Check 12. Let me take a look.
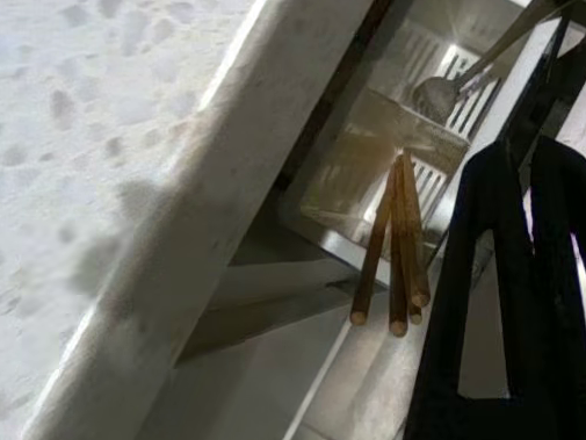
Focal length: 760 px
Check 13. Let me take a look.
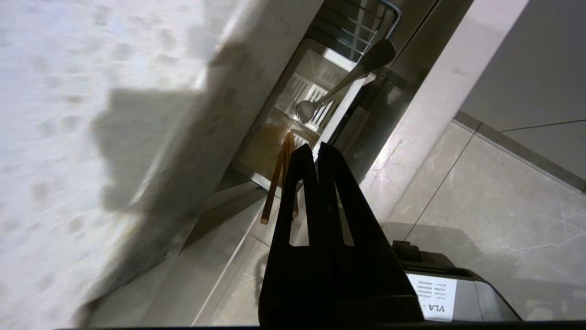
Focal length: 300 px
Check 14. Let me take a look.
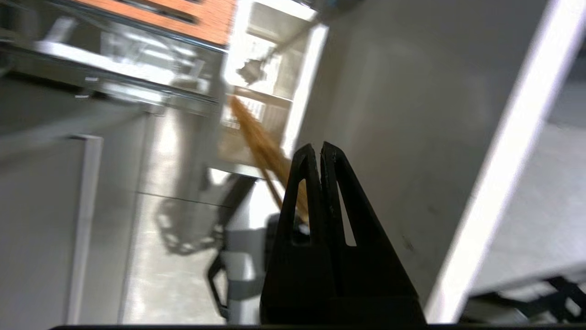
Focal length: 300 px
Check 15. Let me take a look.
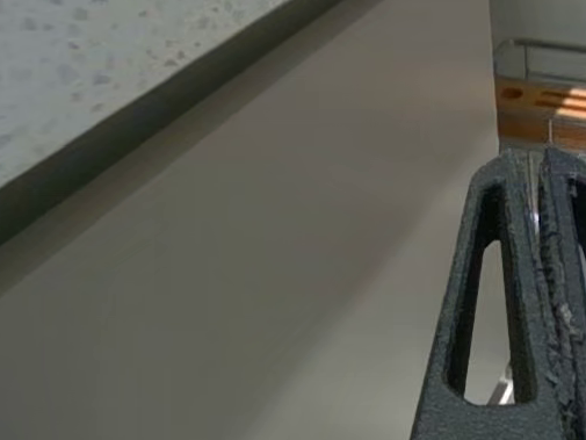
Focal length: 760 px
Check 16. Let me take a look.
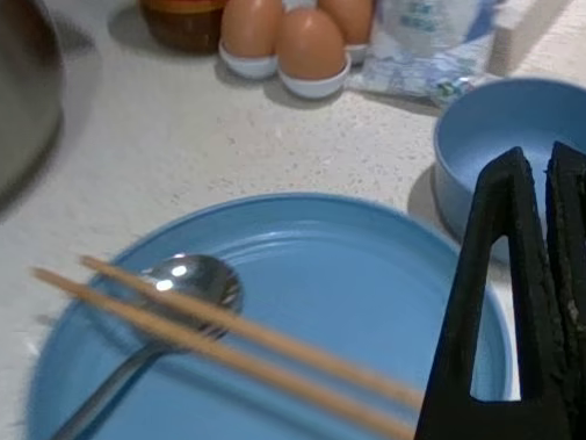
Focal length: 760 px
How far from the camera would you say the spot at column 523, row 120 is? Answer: 412 mm
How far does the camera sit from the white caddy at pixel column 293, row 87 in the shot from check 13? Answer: 359 mm
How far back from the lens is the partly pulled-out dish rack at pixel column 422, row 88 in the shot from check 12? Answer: 398 mm
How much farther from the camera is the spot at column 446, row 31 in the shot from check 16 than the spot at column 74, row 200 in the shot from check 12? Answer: 305 mm
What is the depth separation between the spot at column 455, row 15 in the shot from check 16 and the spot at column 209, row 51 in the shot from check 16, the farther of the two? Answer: 100 mm
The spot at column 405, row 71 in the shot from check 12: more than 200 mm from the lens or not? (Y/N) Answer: Y
